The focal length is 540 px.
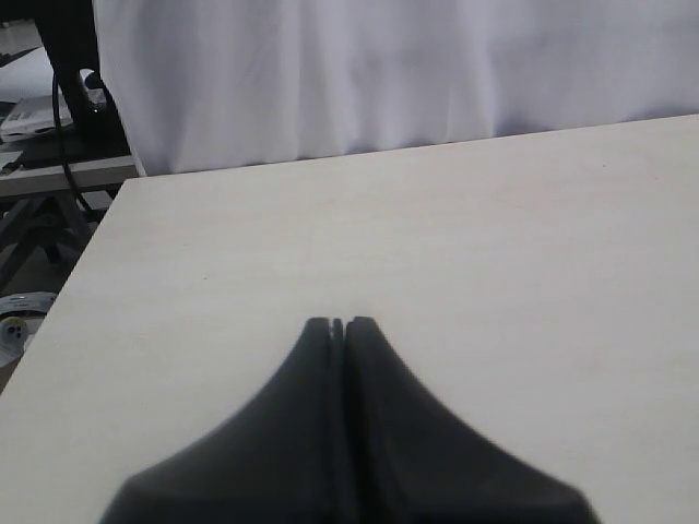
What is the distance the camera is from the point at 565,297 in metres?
0.426

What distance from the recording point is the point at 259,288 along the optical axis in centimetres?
47.4

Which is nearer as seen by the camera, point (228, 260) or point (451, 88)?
point (228, 260)

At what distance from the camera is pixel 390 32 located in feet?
2.011

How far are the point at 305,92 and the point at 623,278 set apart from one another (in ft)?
1.313

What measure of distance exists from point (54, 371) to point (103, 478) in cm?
12.1

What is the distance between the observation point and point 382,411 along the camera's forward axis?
78 mm

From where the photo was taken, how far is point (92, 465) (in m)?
0.338

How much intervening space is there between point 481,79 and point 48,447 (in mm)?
570

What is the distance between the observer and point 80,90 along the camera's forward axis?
918mm

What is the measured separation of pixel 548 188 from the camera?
0.572 m

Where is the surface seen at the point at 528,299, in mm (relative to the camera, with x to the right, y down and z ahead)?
(143, 49, 427)

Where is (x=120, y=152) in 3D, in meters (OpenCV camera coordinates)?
(-0.391, -0.148, 0.933)

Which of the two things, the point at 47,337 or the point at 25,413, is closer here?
the point at 25,413

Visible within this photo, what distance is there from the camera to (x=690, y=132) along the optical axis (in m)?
0.654

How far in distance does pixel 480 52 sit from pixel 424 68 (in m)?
0.068

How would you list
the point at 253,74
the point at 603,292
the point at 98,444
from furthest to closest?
1. the point at 253,74
2. the point at 603,292
3. the point at 98,444

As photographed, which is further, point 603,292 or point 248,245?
point 248,245

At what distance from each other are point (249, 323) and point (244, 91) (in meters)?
0.323

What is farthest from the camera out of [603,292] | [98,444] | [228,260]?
[228,260]

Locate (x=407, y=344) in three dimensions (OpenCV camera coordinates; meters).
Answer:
(0.045, 0.079, 0.399)

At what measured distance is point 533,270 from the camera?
458 mm

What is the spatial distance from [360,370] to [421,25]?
0.588 meters
